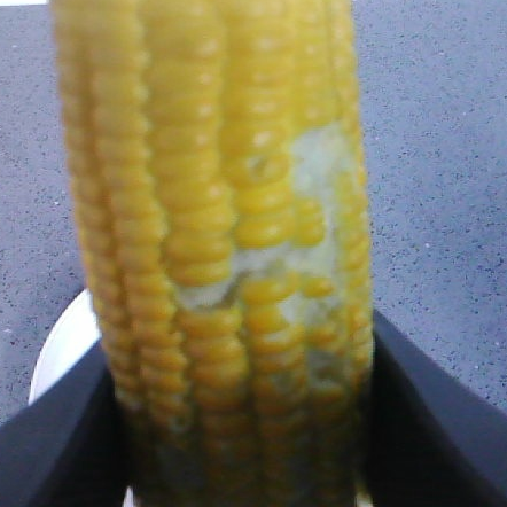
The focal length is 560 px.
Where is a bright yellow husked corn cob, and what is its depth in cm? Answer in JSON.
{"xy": [208, 87], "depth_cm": 7.4}
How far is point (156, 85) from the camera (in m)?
0.074
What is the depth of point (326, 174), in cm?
8.4
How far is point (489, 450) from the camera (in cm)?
6.9
